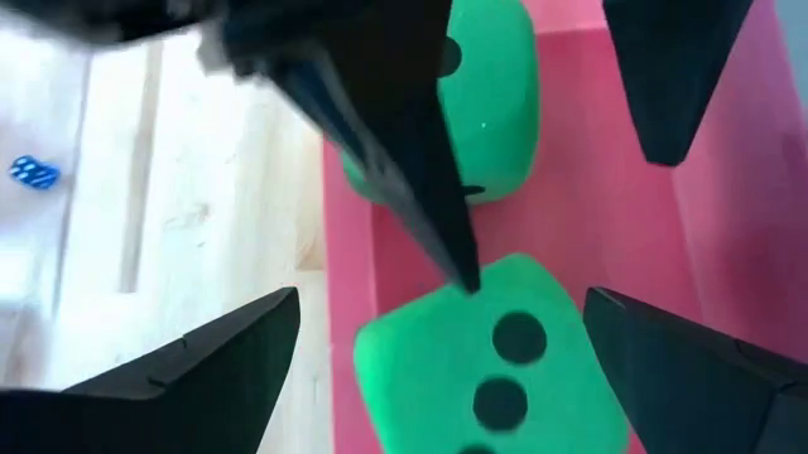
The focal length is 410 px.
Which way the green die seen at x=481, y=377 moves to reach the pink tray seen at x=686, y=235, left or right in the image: right.
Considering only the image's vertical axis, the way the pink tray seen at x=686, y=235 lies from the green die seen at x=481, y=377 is up.
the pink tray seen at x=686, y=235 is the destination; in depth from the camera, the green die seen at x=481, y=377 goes farther
